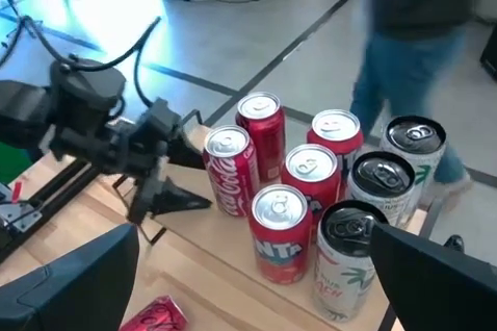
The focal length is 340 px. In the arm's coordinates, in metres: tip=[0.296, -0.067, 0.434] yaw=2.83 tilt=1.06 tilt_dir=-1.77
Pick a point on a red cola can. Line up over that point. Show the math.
Red cola can: pixel (335, 132)
Where the gripper would land: below the image
Gap right in the image ≈ 0.073 m
Gap up in the image ≈ 0.240 m
Image right, in the arm's axes = (cos(yaw), sin(yaw)) = (cos(2.83), sin(2.83)) = (-0.952, 0.307)
Image up, in the arm's axes = (-sin(yaw), cos(yaw)) = (-0.307, -0.952)
Move = gap right × image right + gap up × image up = 0.073 × (-0.952, 0.307) + 0.240 × (-0.307, -0.952) = (-0.143, -0.206) m
New position = tip + move = (0.296, -0.067) + (-0.143, -0.206) = (0.153, -0.273) m
Length of the move = √((-0.143)² + (-0.206)²) = 0.251 m
Lined up to begin with (within 0.02 m)? 0.251 ≥ 0.02, so no
